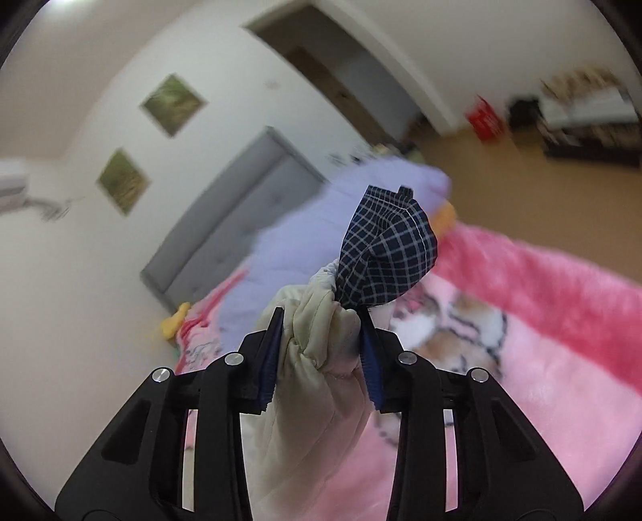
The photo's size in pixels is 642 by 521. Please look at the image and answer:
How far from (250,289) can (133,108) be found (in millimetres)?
2109

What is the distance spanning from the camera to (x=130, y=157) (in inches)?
56.31

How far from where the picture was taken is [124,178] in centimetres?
145.8

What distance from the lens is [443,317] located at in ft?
0.946

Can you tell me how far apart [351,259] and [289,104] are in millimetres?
1865

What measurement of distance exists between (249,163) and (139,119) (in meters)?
1.106

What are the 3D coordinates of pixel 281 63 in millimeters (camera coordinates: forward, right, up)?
(1478, -292, 1480)

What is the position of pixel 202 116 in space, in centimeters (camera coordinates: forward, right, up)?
(148.5, -87.4, 103.7)

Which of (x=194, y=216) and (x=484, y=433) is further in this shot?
(x=194, y=216)

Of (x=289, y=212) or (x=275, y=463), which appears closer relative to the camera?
(x=275, y=463)

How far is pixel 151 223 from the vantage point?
1.605 meters

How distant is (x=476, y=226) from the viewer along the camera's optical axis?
102.6 centimetres

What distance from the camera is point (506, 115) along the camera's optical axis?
4.251ft

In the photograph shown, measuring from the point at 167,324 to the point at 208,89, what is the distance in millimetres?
1763

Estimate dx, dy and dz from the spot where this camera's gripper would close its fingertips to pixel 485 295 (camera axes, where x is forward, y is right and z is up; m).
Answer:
(0.128, 0.208, -0.016)

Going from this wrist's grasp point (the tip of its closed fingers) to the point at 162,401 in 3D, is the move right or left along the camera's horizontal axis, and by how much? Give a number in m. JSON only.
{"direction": "left", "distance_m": 0.044}

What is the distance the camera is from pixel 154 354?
1.206 m

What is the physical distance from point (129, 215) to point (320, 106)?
1743mm

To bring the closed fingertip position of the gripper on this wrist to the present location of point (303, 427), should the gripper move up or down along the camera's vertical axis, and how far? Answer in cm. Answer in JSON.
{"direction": "down", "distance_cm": 3.9}

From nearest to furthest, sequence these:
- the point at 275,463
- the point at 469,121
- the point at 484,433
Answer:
the point at 484,433
the point at 275,463
the point at 469,121

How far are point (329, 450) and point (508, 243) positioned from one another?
34.4 cm

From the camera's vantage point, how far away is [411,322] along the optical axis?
0.325m

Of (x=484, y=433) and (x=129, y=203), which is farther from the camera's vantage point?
(x=129, y=203)

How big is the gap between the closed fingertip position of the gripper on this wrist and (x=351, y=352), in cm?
3.3

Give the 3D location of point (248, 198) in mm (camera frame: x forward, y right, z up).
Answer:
(1566, -474, 373)

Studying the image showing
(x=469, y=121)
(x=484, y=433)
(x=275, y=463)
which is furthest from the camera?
(x=469, y=121)

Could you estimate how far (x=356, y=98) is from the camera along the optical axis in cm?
293.3
